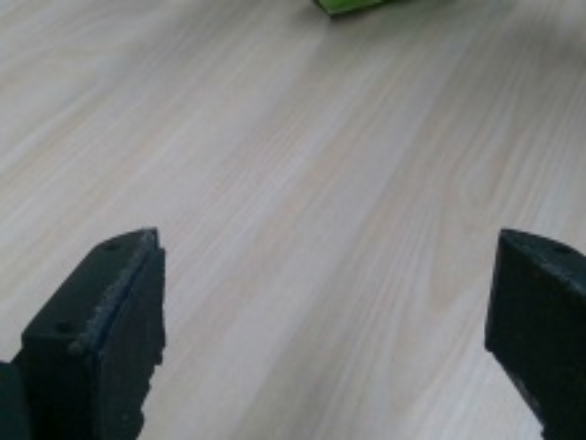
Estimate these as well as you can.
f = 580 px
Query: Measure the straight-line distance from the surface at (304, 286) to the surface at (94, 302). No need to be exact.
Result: 12 cm
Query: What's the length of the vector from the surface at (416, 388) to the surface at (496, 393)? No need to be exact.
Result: 3 cm
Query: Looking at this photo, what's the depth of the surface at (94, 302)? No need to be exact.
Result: 8 cm
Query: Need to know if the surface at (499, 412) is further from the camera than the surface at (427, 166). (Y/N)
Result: N
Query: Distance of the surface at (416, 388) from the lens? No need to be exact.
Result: 18 cm
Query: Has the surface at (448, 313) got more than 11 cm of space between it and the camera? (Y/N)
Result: Y
